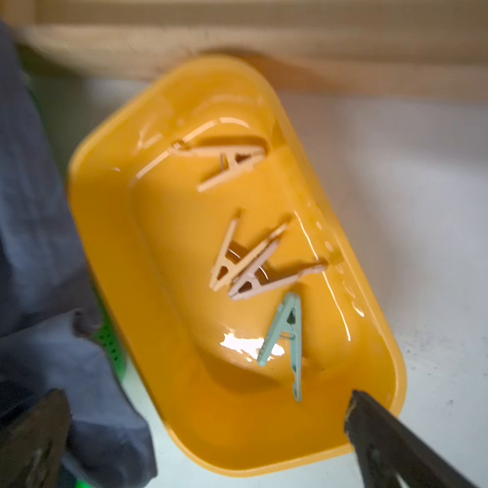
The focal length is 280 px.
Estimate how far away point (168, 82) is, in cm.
18.2
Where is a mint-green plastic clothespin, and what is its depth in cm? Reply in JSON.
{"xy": [288, 323], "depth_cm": 22.7}
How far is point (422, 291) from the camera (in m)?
0.21
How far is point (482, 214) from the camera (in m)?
0.19
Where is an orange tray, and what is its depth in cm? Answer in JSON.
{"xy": [152, 226], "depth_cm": 25.4}
